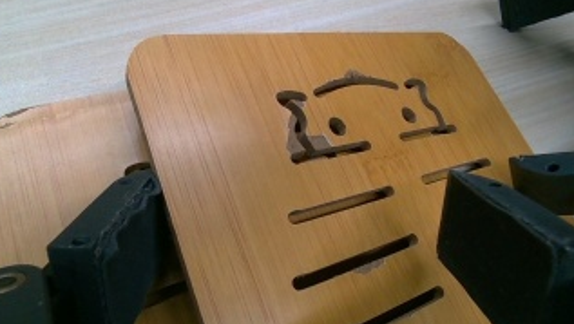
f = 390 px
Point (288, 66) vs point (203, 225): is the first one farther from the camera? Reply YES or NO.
YES
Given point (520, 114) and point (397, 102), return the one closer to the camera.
point (397, 102)
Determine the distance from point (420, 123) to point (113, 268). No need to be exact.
0.11 metres
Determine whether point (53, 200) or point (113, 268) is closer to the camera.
point (113, 268)
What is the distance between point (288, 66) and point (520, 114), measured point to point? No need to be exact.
0.11 metres
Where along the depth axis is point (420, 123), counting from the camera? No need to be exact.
0.14 metres
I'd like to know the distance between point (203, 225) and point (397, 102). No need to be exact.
0.08 metres
